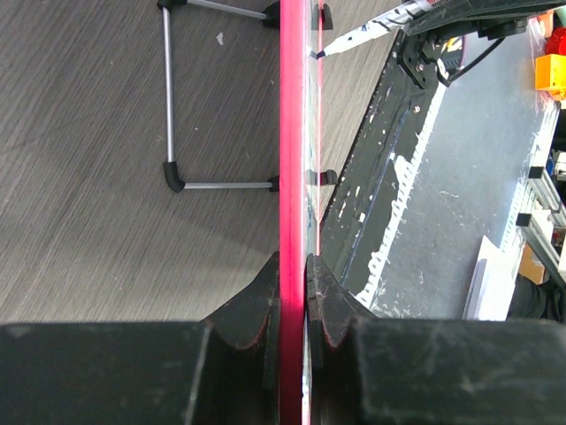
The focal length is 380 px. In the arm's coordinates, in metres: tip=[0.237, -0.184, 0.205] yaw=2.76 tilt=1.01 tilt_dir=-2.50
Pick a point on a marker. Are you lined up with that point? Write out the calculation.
Marker: pixel (390, 21)
Going straight down, the gripper lands at: (139, 226)
Gap right in the image ≈ 0.083 m
Gap up in the image ≈ 0.120 m
Image right, in the arm's axes = (cos(yaw), sin(yaw)) = (cos(2.76), sin(2.76)) = (-0.928, 0.372)
Image up, in the arm's axes = (-sin(yaw), cos(yaw)) = (-0.372, -0.928)
Move = gap right × image right + gap up × image up = 0.083 × (-0.928, 0.372) + 0.120 × (-0.372, -0.928) = (-0.122, -0.080) m
New position = tip + move = (0.237, -0.184) + (-0.122, -0.080) = (0.115, -0.264) m
Length of the move = √((-0.122)² + (-0.080)²) = 0.146 m
Lined up (within 0.02 m)? 0.146 ≥ 0.02, so no
